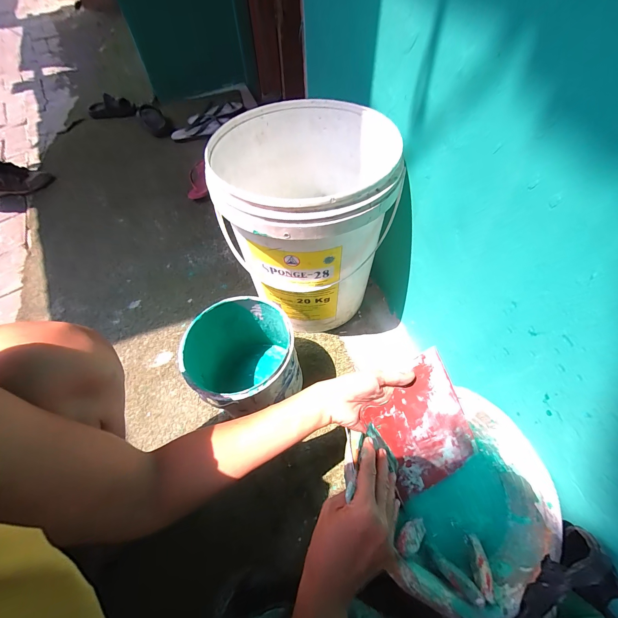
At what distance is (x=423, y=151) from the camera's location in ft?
1.39

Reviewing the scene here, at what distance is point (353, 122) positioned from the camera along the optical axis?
1.740ft

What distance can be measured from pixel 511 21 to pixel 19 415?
520mm

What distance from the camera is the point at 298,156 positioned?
59.5 centimetres

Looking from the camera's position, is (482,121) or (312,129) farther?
(312,129)

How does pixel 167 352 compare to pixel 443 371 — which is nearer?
pixel 443 371

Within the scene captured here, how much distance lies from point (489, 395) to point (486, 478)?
0.12 metres

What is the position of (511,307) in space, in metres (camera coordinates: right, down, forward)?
(0.251, -0.001, 0.355)

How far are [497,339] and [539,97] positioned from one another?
0.893 feet

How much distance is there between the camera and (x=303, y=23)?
70.6 centimetres

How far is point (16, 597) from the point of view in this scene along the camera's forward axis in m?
0.18

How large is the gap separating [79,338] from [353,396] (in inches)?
11.79

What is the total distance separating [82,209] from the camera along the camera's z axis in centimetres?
107.4

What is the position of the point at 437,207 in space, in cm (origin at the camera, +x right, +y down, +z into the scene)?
(19.4, -15.3, 43.2)

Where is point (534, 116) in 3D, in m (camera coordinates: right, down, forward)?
(0.210, -0.179, 0.266)

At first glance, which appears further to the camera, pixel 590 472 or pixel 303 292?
pixel 303 292

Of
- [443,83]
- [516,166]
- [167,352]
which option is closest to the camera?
[516,166]

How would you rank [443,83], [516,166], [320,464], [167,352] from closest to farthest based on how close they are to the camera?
1. [516,166]
2. [443,83]
3. [320,464]
4. [167,352]

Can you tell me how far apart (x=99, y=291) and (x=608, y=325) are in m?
1.03

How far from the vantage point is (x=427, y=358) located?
1.324 ft

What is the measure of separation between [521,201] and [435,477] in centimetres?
37.0

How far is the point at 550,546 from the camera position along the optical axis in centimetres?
32.7

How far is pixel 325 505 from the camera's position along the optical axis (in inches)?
12.21
